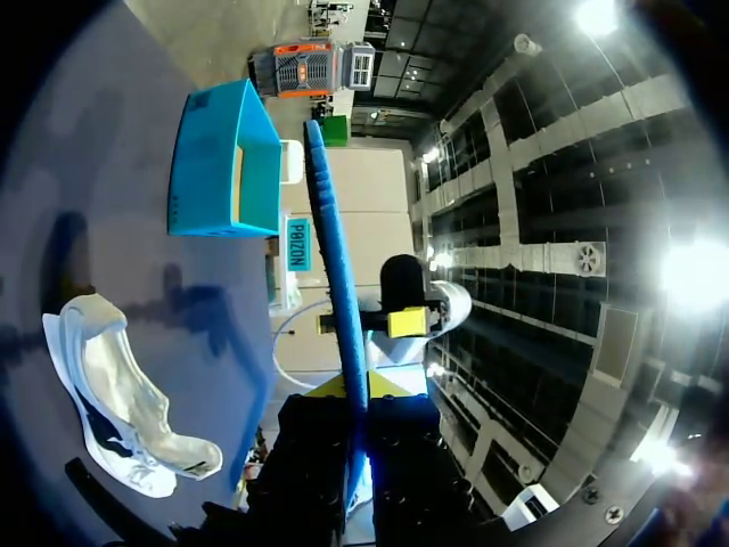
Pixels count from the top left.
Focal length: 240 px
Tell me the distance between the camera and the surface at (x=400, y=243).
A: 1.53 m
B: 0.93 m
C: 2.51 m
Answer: C
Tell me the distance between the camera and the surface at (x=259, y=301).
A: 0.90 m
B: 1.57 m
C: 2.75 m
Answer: A
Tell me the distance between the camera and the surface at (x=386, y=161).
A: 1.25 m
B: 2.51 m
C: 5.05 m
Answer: B
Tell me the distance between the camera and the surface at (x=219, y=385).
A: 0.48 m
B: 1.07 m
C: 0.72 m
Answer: A
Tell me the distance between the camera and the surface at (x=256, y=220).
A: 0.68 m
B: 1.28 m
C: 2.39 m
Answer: A
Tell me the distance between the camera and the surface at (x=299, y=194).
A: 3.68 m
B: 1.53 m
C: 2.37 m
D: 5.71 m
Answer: C
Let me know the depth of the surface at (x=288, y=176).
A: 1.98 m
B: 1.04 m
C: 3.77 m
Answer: A
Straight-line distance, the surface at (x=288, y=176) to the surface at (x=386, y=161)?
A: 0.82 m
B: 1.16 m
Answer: B
